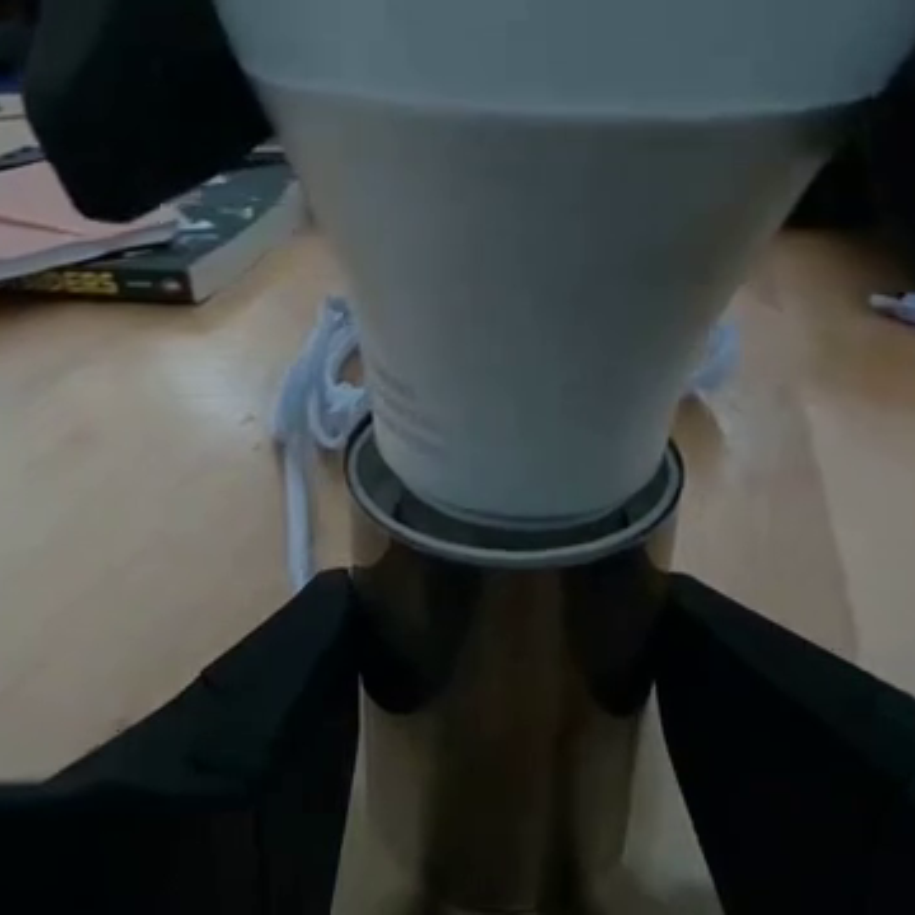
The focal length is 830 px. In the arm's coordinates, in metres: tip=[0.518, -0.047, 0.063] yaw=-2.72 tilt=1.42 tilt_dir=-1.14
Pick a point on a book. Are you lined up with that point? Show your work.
Book: at (247, 207)
Spot straight below the gripper: (495, 864)
Error right in the picture ≈ -0.106 m
Error up in the picture ≈ 0.339 m
Picture right, in the arm's axes = (cos(yaw), sin(yaw)) = (cos(-2.72), sin(-2.72)) = (-0.912, -0.409)
Picture up, in the arm's axes = (-sin(yaw), cos(yaw)) = (0.409, -0.912)
Move = error right × picture right + error up × picture up = -0.106 × (-0.912, -0.409) + 0.339 × (0.409, -0.912) = (0.235, -0.266) m
Target = tip + move = (0.518, -0.047) + (0.235, -0.266) = (0.753, -0.313) m
Distance to move = √(0.235² + (-0.266)²) = 0.355 m
Lined up (within 0.02 m)? 0.355 ≥ 0.02, so no
